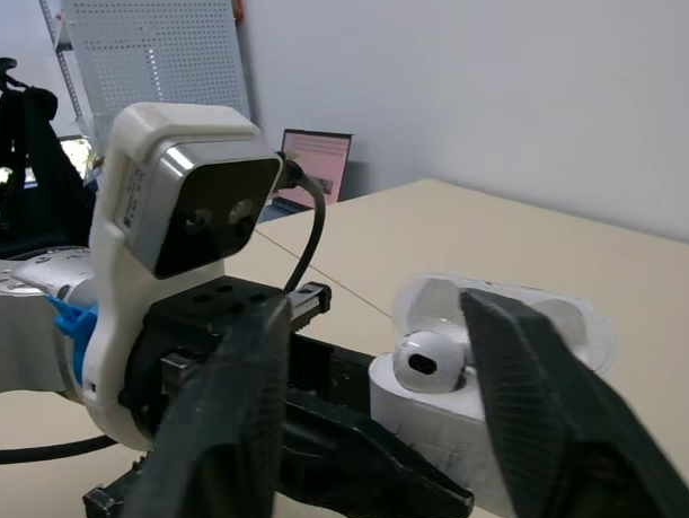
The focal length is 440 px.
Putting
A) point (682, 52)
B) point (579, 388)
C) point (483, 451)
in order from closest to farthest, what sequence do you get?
point (579, 388) < point (483, 451) < point (682, 52)

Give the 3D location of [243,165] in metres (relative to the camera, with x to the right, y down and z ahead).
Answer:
(-0.029, -0.027, 0.126)

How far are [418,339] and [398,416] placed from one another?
19 mm

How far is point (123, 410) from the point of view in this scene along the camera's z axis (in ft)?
0.481

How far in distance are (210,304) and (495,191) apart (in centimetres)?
72.5

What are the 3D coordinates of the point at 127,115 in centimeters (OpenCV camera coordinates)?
(-5.7, -3.7, 11.4)

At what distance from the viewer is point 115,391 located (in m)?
0.142

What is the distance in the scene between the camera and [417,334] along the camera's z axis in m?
0.107

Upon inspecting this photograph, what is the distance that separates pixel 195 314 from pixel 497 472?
0.094 m

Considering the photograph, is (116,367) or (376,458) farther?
(116,367)

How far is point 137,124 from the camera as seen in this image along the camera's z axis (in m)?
0.113

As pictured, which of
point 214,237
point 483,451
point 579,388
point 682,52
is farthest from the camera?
point 682,52

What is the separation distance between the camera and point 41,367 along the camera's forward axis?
0.599 feet

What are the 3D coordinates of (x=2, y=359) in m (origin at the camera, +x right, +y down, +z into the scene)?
(-0.144, 0.042, 0.183)

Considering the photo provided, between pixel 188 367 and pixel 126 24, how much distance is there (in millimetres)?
1244

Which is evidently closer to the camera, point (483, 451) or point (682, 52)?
point (483, 451)

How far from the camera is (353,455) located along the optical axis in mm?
98

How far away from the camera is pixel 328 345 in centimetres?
15.2

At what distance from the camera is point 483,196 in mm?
759

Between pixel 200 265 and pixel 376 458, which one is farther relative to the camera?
pixel 200 265

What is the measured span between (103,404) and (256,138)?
9.9cm

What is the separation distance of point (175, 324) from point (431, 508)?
0.287 feet

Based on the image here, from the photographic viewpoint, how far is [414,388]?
0.332 ft
